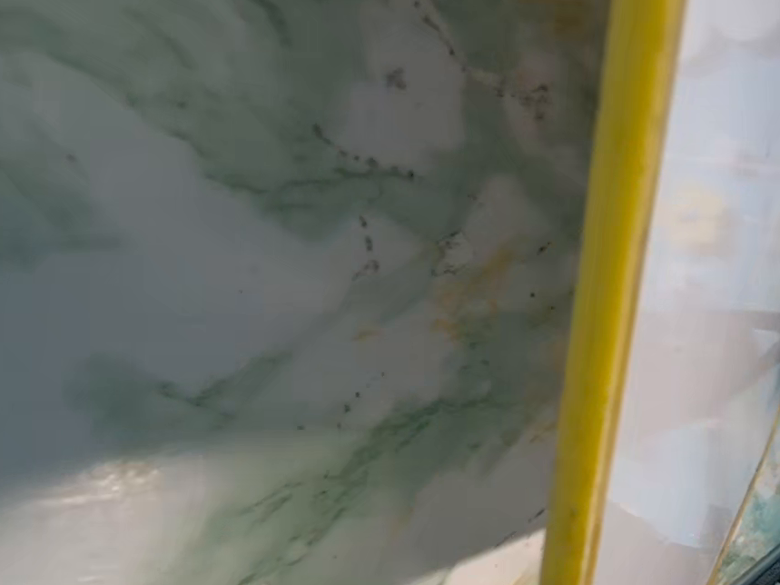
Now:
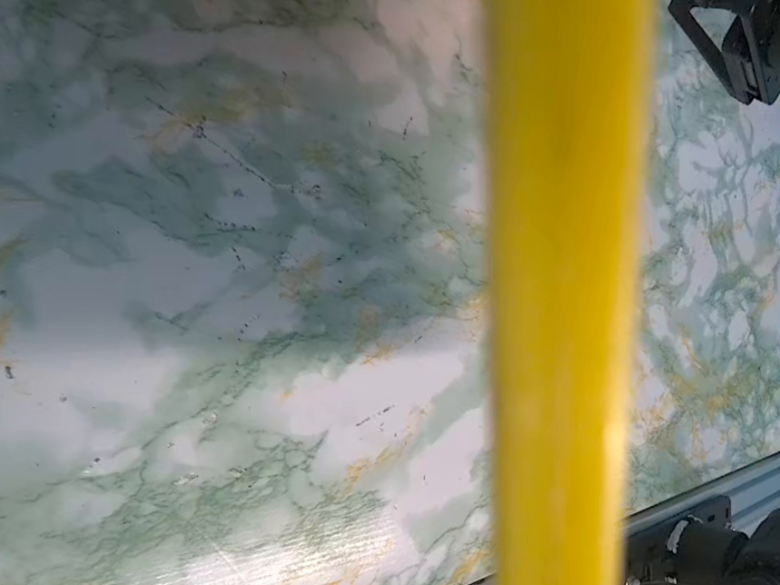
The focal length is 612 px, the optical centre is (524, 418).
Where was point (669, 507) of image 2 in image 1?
[767, 559]
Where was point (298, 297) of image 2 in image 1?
[460, 327]
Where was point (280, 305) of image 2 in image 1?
[426, 346]
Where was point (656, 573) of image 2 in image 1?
out of view
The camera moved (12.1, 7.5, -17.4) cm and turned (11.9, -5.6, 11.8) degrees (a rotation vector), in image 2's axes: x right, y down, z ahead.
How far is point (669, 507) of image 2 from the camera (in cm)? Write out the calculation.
Match in image 1: (767, 559)
Lens distortion: small, but non-square pixels can throw off triangulation
Estimated depth ≈ 61.4 cm
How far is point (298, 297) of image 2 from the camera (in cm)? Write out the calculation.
Match in image 1: (460, 327)
Lens distortion: small
With the camera's turn undone = (460, 327) rotated by (-11.9, 5.6, -11.8) degrees = (516, 463)
Shift in x = 516 - 298 = 218 px
Pixels from centre = 516 - 524 = -8 px
Depth = (focal length * move right - pixels from centre * move ahead) / shift = (612 * 12.1 - (-8) * (-17.4)) / 218 = (7405.2 - 139.2) / 218 = 7266 / 218 = 33.3 cm
